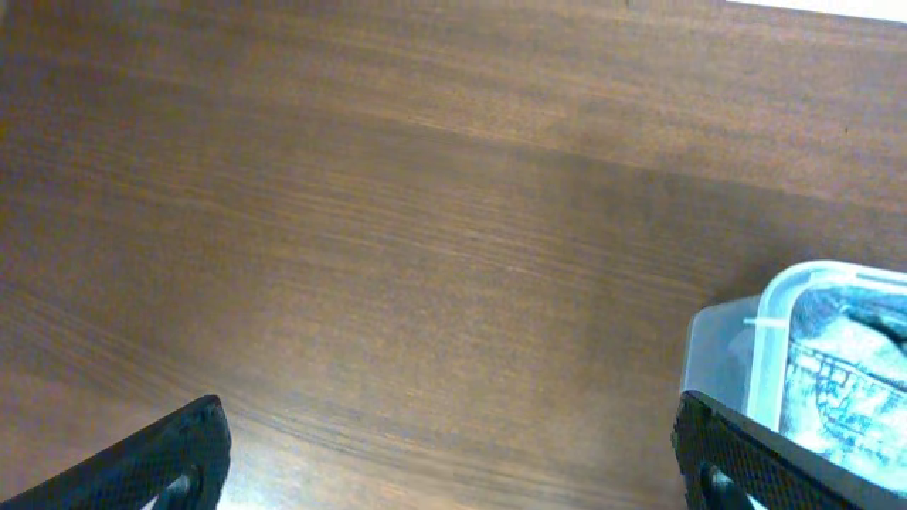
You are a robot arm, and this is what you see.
How far forward is the garment at 845,376, measured from the fingertips along where the gripper points (meters)? Roughly is fine. Just the number.
0.10

quick check: the garment at 845,376 left or right of the tool tip
right

